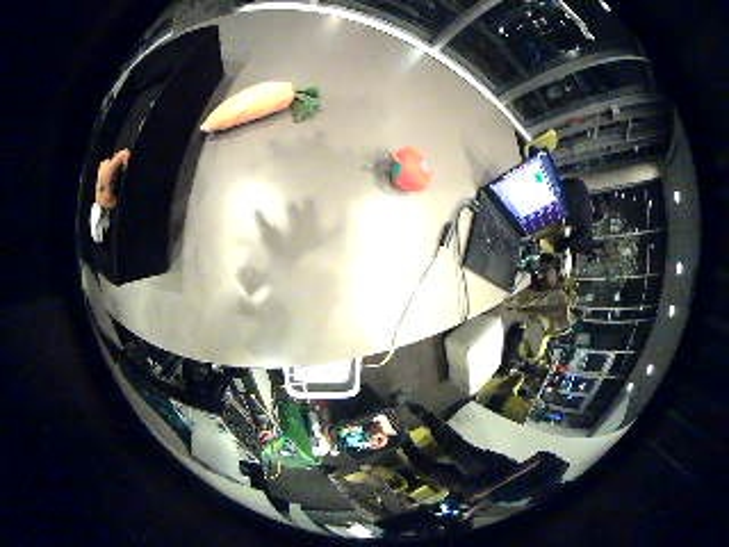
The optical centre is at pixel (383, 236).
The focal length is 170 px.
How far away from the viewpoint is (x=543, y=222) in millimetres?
518

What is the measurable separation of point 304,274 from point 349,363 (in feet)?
2.79

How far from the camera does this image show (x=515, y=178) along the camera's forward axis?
1.379 ft

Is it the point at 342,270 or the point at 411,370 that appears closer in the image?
the point at 342,270

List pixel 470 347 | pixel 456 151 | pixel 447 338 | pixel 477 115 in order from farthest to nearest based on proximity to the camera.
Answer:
pixel 447 338 → pixel 470 347 → pixel 477 115 → pixel 456 151

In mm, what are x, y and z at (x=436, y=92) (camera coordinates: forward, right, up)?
(462, 163, 447)

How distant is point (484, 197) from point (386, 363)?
1.17 meters

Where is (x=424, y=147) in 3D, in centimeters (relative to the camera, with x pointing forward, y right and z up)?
(40.1, 9.5, 20.1)

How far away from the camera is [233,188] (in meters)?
0.20

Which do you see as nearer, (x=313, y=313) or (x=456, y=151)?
(x=313, y=313)

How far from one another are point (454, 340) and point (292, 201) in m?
1.41

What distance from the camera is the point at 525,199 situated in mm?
468

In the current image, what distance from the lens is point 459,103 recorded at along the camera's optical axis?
1.701 ft

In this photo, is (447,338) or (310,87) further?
(447,338)

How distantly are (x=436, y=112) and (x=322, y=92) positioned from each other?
13.00 inches

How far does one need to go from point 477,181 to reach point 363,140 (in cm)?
38.2

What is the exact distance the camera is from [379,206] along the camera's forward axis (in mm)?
324

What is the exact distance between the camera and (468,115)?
1.766 feet

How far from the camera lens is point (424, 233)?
0.37m

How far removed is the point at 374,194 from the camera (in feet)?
1.05

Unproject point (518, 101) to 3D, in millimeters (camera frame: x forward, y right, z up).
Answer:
(1903, 2150, 2064)

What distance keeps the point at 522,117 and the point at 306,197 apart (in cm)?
373.6

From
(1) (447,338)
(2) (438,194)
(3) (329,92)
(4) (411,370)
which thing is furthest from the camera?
(1) (447,338)
